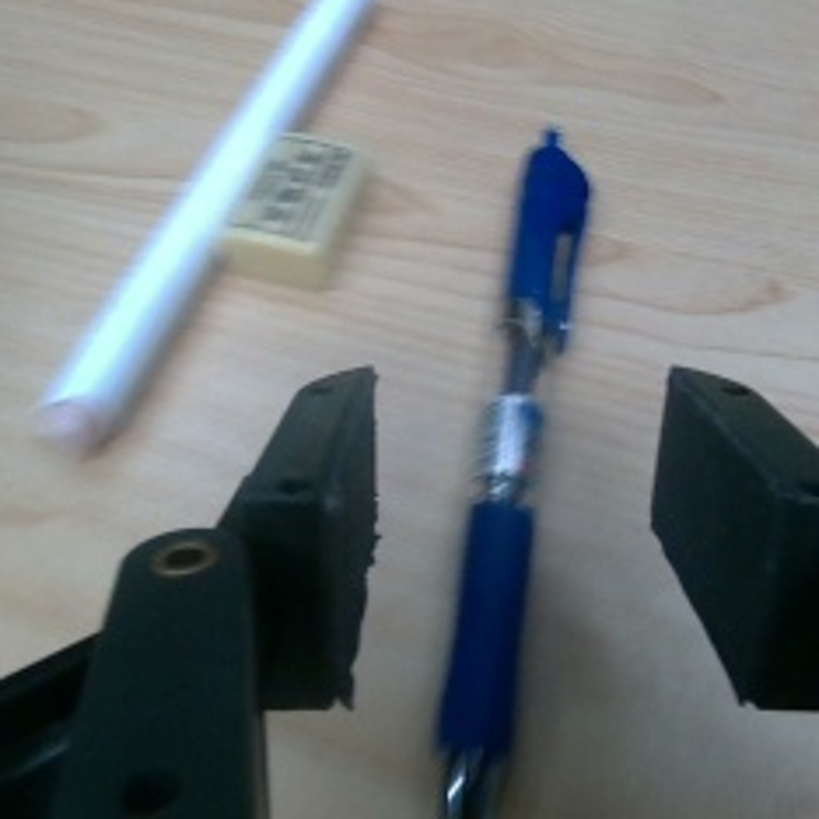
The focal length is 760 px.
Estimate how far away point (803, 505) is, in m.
0.07
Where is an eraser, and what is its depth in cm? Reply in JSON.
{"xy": [292, 218], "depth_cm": 15.4}
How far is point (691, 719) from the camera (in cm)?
11.8
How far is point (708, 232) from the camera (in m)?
0.17
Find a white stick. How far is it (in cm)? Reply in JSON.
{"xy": [92, 393], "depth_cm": 13.6}
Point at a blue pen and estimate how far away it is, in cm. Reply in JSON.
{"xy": [477, 705], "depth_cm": 11.3}
